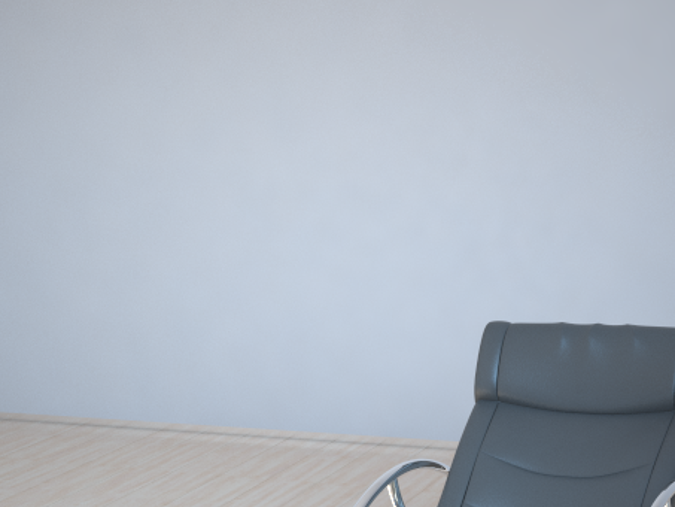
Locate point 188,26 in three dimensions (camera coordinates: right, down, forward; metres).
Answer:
(-0.71, -1.10, 6.57)

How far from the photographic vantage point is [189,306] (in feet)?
22.3

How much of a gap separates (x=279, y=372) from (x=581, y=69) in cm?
213

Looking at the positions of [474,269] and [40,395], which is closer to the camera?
[474,269]

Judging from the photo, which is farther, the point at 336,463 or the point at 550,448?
the point at 336,463

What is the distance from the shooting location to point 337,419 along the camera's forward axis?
6.50 metres

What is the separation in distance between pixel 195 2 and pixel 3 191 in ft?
5.09

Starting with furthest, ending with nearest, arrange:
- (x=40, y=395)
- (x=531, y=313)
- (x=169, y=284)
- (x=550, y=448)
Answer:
(x=40, y=395), (x=169, y=284), (x=531, y=313), (x=550, y=448)

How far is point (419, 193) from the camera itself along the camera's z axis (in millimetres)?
6142

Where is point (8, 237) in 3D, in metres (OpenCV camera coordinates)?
(-1.74, -0.08, 7.24)

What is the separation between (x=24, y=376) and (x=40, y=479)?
4.07 ft

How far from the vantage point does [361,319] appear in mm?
6366

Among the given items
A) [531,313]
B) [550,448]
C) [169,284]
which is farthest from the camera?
[169,284]

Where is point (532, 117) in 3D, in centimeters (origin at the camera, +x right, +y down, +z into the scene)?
(87, -60, 585)

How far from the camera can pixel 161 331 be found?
271 inches

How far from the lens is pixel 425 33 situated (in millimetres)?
6027

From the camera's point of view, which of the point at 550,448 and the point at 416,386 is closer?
the point at 550,448

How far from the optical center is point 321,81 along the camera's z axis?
20.6 feet

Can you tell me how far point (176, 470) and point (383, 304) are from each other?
1.24m

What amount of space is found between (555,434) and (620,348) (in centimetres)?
34

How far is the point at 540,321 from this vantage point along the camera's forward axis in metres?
5.96

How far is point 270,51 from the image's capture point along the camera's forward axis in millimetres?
6391

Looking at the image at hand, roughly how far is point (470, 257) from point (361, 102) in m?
0.89
